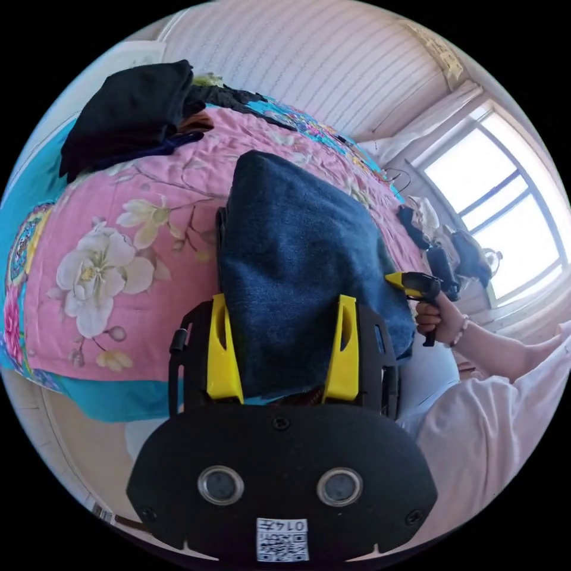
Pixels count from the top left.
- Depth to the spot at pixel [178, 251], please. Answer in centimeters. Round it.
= 20
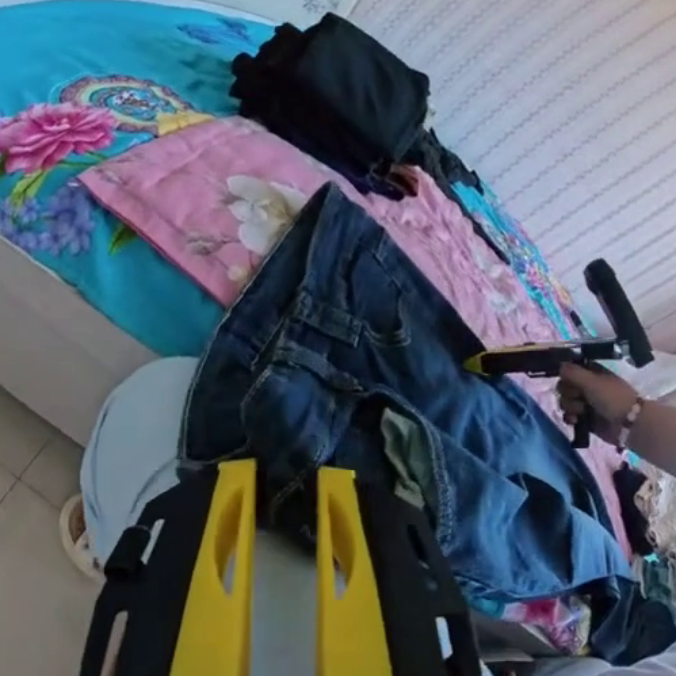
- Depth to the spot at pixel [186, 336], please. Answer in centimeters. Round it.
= 37
